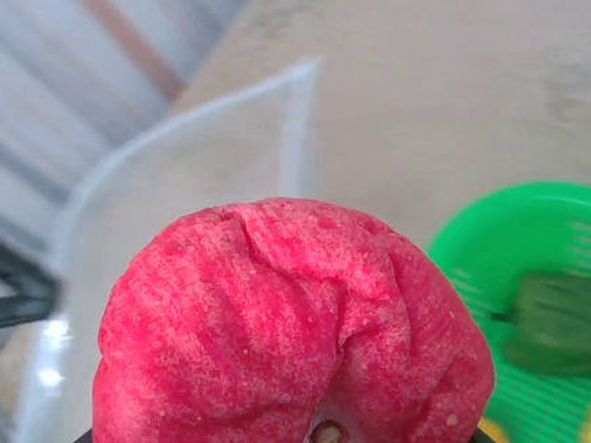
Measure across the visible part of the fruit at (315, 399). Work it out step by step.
True span ≈ 6.2 cm
Edges: (93, 399), (487, 399)
Span in the image = 487 − 93 = 394 px
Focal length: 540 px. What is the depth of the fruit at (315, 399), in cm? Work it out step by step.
Distance = focal length × true span ÷ span in the image = 540 × 6.2 ÷ 394 = 8.5 cm
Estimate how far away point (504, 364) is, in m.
0.382
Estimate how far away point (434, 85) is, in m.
0.532
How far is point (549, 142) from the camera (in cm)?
44.6
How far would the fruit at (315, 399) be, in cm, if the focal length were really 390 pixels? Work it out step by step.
Distance = focal length × true span ÷ span in the image = 390 × 6.2 ÷ 394 = 6.1 cm
